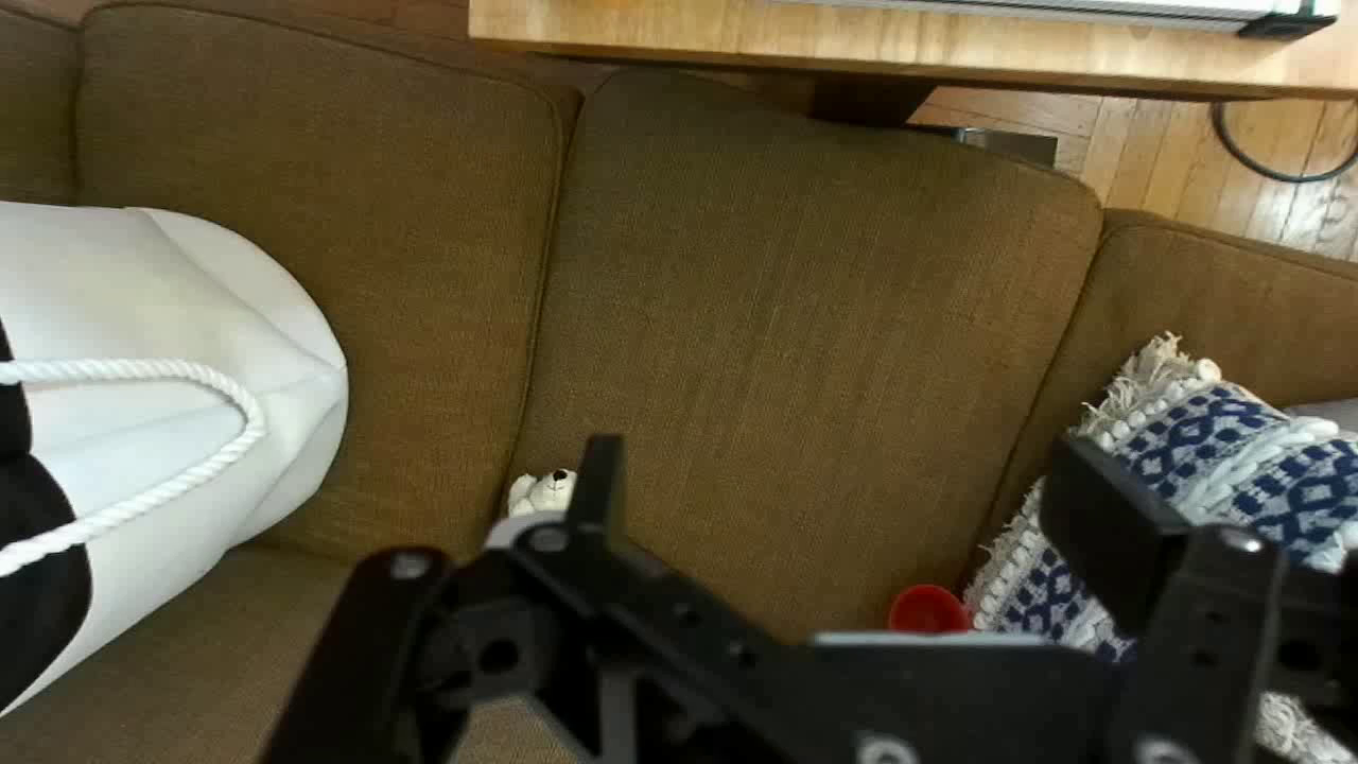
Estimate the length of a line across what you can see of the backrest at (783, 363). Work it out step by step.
Actual size ≈ 52.7 cm
Endpoints: (545, 292), (1016, 433)
Size in pixels = √((1016 − 545)² + (433 − 292)²) = 492 px
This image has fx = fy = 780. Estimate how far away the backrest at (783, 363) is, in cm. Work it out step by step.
Depth = focal length × actual size / size in pixels = 780 × 52.7 / 492 = 83.5 cm
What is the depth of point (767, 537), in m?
0.858
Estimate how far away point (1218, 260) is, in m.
0.763
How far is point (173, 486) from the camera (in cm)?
59.0
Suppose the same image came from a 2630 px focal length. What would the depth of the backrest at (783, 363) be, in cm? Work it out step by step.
Depth = focal length × actual size / size in pixels = 2630 × 52.7 / 492 = 281.7 cm
